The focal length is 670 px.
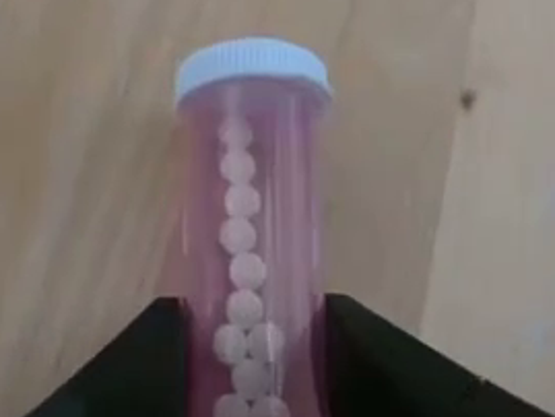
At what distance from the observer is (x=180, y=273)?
0.115m

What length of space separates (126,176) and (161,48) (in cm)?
2.9

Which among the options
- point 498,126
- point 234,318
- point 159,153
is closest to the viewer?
point 234,318

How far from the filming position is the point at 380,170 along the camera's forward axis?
0.134 metres

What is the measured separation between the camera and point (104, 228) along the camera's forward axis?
114mm

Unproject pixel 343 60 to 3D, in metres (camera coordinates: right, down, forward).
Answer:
(0.013, -0.031, 0.142)

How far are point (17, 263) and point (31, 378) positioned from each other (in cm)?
1.9

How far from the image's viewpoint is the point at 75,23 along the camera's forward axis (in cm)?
12.7

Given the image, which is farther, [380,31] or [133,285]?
[380,31]

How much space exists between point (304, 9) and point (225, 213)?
0.194 feet

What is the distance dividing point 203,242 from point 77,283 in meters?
0.023

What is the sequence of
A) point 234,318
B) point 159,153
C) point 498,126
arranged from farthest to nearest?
point 498,126 → point 159,153 → point 234,318

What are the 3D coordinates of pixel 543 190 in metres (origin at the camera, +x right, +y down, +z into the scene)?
(0.053, -0.004, 0.143)

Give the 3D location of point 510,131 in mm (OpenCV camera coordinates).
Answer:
(48, -16, 147)

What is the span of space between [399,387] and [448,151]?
7.5cm

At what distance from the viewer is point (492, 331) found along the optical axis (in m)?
0.128

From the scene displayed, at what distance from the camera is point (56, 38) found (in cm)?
12.5

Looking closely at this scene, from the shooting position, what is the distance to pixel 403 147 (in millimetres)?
138

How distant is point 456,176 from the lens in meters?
0.139

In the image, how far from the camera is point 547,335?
0.131 metres

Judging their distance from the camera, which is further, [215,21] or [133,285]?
[215,21]

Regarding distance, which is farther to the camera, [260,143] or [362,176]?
[362,176]
